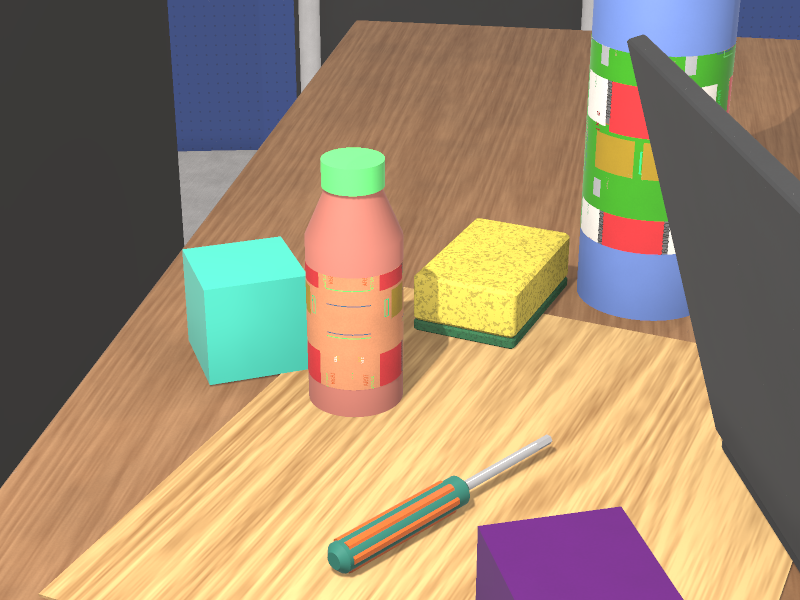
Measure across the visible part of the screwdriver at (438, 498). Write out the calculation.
True size ≈ 1.4 cm
Edges: (431, 485), (448, 515)
Apparent size = √((448 − 431)² + (515 − 485)²) = 34 px
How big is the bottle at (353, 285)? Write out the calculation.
True size ≈ 13.0 cm
Edges: (353, 147), (353, 416)
Apparent size = 416 − 147 = 269 px
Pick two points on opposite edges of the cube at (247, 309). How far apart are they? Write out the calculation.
True size ≈ 7.4 cm
Edges: (238, 242), (256, 377)
Apparent size = √((256 − 238)² + (377 − 242)²) = 136 px
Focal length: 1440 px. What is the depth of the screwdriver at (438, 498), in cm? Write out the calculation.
Depth = focal length × true size ÷ apparent size = 1440 × 1.4 ÷ 34 = 59.3 cm
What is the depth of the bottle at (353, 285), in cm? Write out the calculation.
Depth = focal length × true size ÷ apparent size = 1440 × 13.0 ÷ 269 = 69.6 cm
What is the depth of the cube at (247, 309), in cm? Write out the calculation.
Depth = focal length × true size ÷ apparent size = 1440 × 7.4 ÷ 136 = 78.4 cm
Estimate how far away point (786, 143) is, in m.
1.065
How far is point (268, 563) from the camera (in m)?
0.595
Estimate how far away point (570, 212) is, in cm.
94.3
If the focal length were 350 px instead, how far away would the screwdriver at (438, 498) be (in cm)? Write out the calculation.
Depth = focal length × true size ÷ apparent size = 350 × 1.4 ÷ 34 = 14.4 cm
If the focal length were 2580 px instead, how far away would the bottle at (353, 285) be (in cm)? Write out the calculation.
Depth = focal length × true size ÷ apparent size = 2580 × 13.0 ÷ 269 = 124.7 cm
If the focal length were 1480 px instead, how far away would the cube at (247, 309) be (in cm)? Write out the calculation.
Depth = focal length × true size ÷ apparent size = 1480 × 7.4 ÷ 136 = 80.5 cm
